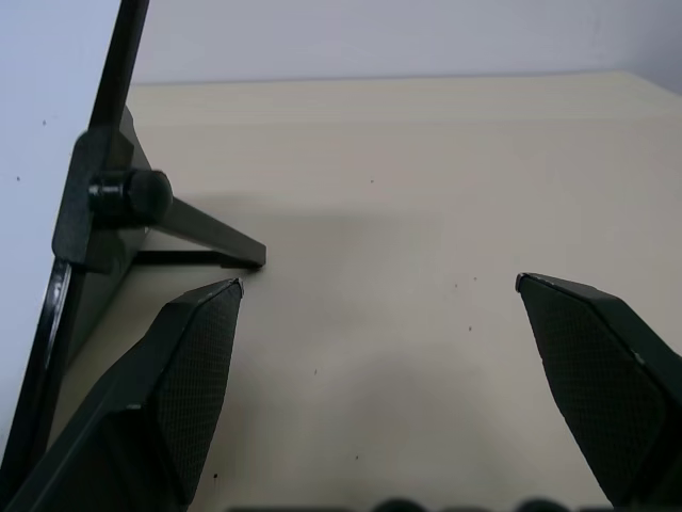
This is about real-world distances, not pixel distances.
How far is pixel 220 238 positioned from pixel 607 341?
0.403 feet

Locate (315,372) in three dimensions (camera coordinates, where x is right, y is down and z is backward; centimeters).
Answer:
(-0.7, 4.3, -15.4)

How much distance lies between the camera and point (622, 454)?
6.7cm

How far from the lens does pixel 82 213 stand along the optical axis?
0.320 feet

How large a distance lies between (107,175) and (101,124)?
1.9 cm

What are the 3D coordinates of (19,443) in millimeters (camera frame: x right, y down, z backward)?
(-69, 41, -90)

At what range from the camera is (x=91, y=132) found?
0.106 metres

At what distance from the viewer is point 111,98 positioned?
112mm

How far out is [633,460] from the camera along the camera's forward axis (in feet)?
0.213

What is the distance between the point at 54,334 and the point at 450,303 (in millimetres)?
142

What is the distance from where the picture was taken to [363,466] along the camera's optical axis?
124 millimetres

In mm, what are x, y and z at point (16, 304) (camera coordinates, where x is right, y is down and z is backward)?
(-77, 12, -100)

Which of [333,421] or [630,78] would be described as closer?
[333,421]

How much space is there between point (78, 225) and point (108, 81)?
0.043m

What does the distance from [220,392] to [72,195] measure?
5.9 cm

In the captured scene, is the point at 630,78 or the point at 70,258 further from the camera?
the point at 630,78

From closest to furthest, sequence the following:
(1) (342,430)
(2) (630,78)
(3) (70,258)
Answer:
(3) (70,258) < (1) (342,430) < (2) (630,78)

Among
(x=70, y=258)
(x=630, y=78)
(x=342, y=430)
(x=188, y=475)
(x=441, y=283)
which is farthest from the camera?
(x=630, y=78)

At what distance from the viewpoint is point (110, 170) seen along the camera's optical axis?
102mm

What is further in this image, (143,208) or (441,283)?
(441,283)

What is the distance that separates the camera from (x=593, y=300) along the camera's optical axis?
0.077 meters

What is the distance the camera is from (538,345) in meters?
0.095

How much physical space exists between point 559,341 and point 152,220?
98mm
